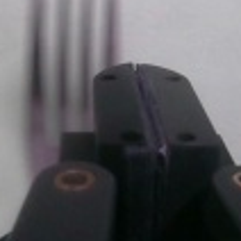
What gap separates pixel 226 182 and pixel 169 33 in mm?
64

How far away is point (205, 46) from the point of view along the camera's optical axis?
0.138 meters

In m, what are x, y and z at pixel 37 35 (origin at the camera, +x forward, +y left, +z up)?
(0.124, 0.021, 0.021)

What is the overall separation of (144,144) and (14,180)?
0.043 metres

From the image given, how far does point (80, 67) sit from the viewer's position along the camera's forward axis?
12.6 cm

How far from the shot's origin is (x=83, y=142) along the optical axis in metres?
0.093

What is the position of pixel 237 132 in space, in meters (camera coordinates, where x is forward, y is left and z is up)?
(0.136, -0.032, -0.004)

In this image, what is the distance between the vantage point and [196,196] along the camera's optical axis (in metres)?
0.086

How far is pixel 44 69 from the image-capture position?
0.405 feet

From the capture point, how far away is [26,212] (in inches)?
2.79

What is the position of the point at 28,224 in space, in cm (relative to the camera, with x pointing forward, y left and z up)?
(6.8, 1.3, -1.5)

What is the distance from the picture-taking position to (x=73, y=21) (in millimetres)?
128

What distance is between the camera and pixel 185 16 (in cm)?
13.8

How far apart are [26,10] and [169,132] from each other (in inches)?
2.28

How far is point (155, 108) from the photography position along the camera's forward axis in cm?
9.6

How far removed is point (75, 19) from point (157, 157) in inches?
2.23
